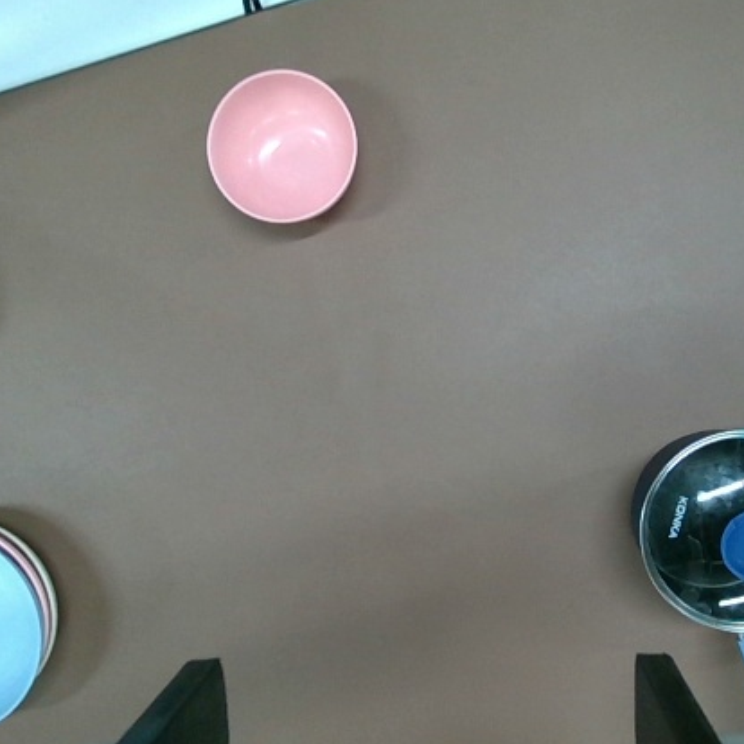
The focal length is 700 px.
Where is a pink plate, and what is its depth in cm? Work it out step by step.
Location: (283, 133)
Endpoints: (282, 70), (282, 221)
Apparent span = 221 - 70 = 151 px
True span ≈ 13.7 cm
Distance = focal length · true span / apparent span = 700 · 13.7 / 151 = 63.5 cm
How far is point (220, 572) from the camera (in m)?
0.699
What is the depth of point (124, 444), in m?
0.698
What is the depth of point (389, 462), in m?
0.680
